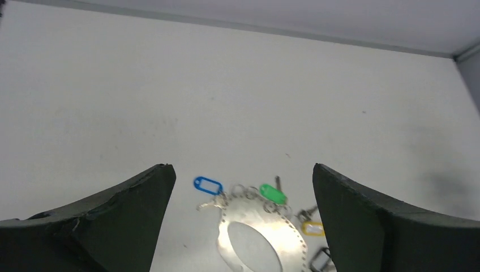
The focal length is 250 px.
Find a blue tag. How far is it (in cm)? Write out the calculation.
Location: (198, 179)
Edges: (193, 181), (222, 190)
Size in the image = √((222 - 193)² + (190 - 181)²) = 30 px
Actual size ≈ 4.6 cm
Distance from the camera = focal length × actual size / size in the image = 250 × 4.6 / 30 = 38.3 cm
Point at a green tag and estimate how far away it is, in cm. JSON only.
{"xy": [269, 192], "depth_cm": 41.0}
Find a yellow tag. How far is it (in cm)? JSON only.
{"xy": [312, 228], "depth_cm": 41.8}
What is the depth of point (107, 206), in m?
0.082
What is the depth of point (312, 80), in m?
0.513
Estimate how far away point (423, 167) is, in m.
0.551
